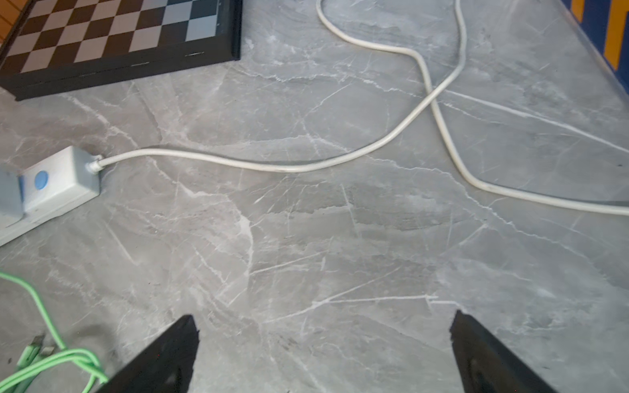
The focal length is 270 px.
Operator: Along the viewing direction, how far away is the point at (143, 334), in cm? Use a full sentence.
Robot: Measured from the camera, the point at (143, 334) is 24.2 centimeters away.
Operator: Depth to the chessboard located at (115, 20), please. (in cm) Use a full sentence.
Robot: The chessboard located at (115, 20) appears at a camera distance of 34.8 centimeters.
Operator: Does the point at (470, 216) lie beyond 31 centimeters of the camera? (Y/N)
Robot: N
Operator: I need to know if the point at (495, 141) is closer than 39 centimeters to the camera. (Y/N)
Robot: Y
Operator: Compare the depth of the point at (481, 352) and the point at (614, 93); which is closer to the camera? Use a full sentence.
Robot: Between the point at (481, 352) and the point at (614, 93), the lens is nearest to the point at (481, 352).
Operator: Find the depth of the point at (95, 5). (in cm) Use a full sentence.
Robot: The distance between the lens and the point at (95, 5) is 36.7 centimeters.
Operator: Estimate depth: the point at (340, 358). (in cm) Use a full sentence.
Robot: The point at (340, 358) has a depth from the camera of 21.2 centimeters.
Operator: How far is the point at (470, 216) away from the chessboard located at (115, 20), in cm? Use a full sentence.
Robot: The chessboard located at (115, 20) lies at a distance from the point at (470, 216) of about 47.3 centimeters.
